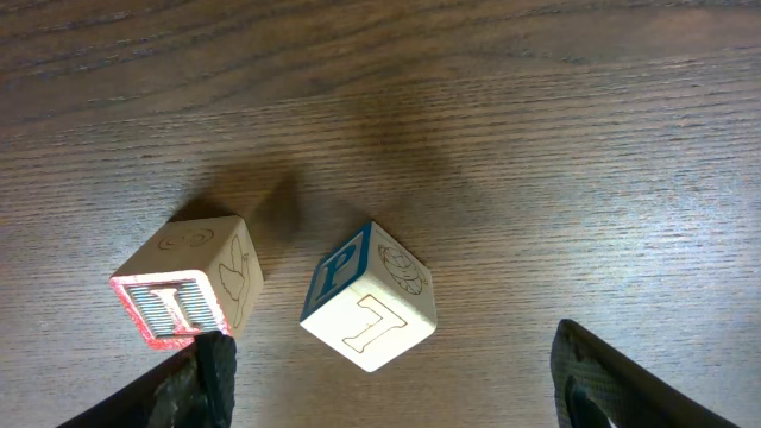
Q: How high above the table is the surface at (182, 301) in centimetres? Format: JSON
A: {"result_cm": 3.0}
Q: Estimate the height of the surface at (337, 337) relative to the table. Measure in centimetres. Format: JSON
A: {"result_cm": 3.1}
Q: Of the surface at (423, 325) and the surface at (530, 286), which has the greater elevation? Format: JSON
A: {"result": "surface at (423, 325)"}
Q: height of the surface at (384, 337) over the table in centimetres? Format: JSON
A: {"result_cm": 3.0}
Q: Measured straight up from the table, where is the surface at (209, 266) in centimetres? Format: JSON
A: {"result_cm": 2.7}
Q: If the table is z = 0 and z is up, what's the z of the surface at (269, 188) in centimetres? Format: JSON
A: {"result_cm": 0.0}
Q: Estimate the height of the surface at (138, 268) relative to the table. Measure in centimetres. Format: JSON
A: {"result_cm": 2.7}
